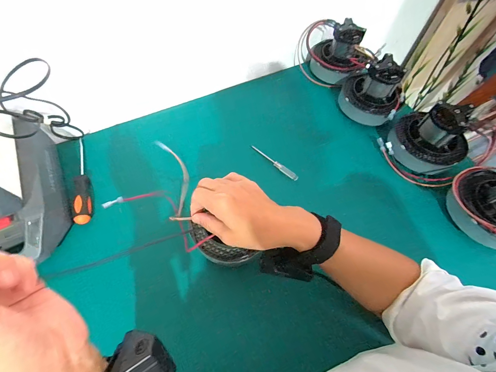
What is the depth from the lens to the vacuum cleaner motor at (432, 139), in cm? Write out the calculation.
Opposite edges: (391, 155), (464, 127)
Physical size across the line of sight ≈ 14.2 cm
Size in pixels = sqrt((464 - 391)^2 + (155 - 127)^2) = 78 px
Focal length ≈ 240 px
Distance from the camera = focal length * physical size / size in pixels = 240 * 14.2 / 78 = 43.7 cm
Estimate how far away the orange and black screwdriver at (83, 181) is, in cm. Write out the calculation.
Opposite edges: (82, 137), (82, 225)
Physical size across the line of sight ≈ 15.6 cm
Size in pixels = 225 - 137 = 88 px
Distance from the camera = focal length * physical size / size in pixels = 240 * 15.6 / 88 = 42.5 cm
